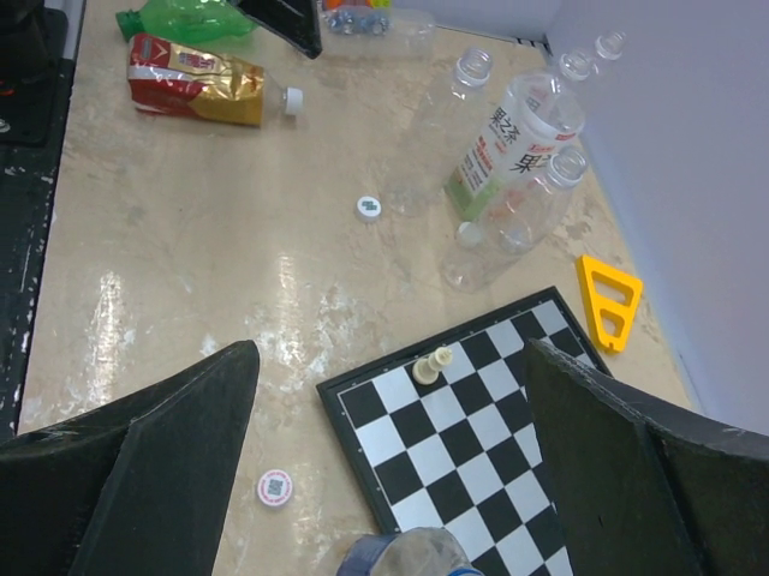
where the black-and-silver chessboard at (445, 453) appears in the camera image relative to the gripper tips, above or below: below
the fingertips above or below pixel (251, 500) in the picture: above
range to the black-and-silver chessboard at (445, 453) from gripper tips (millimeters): 317
